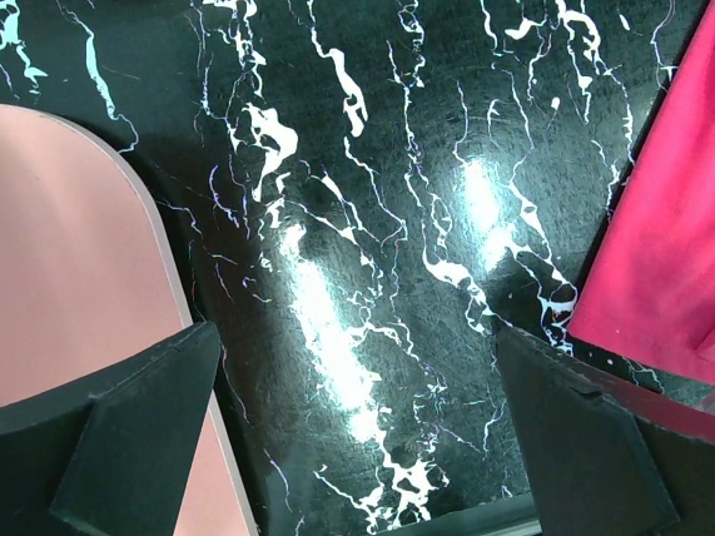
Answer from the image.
Which one is more distant from the lens: the spot at (99,382) or the spot at (646,74)? Answer in a sentence.
It would be the spot at (646,74).
Give me the direct distance from the spot at (293,476) to the spot at (646,74). No need to be exact. Tell me briefly.
About 14 inches apart.
depth of the spot at (303,470)
No need to be exact. Tell me briefly.
Roughly 14 inches from the viewpoint.
What is the distance between the camera and the spot at (204,269)? No need to be exact. Tell me briefly.
13 inches or so.
Which has the lower depth value, the spot at (210,67) or the spot at (293,476)? Tell me briefly.
The spot at (210,67).
What's the distance between the spot at (356,337) and the spot at (210,67)? No need to be exact. Tell me briefly.
Best guess: 8 inches.
